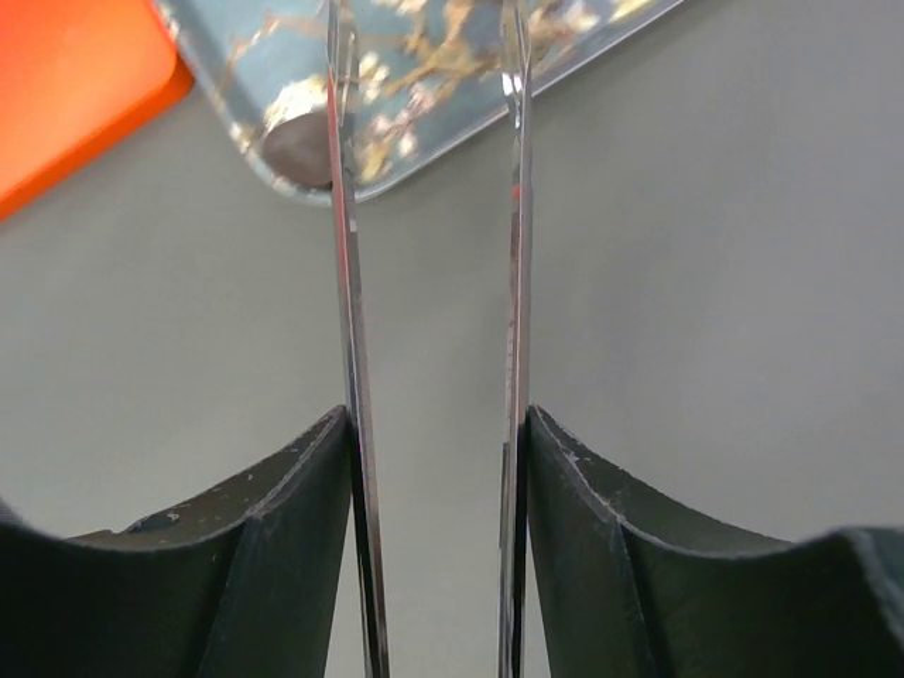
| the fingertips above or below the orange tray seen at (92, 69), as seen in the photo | below |
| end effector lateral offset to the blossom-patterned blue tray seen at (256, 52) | left by 83 mm |
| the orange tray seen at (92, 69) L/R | left |
